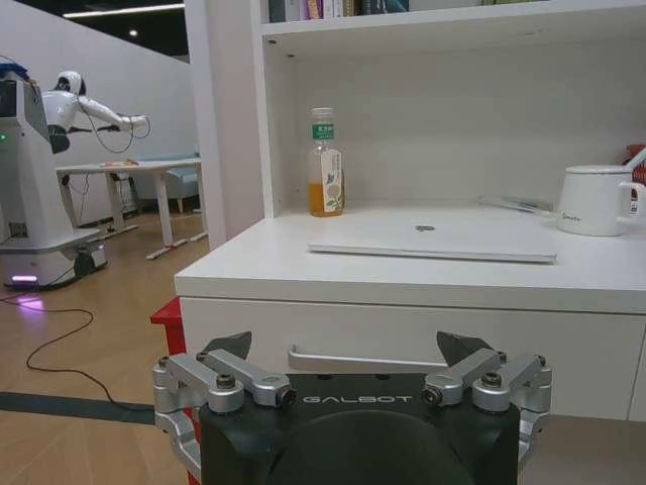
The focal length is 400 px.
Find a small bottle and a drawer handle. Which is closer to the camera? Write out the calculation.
Small bottle: pixel (326, 189), depth ≈ 70.2 cm
Drawer handle: pixel (301, 361), depth ≈ 40.3 cm
Depths: 40.3 < 70.2
Closer to the camera: drawer handle
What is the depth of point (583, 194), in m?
0.533
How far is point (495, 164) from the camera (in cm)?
84.2
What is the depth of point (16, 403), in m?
1.338
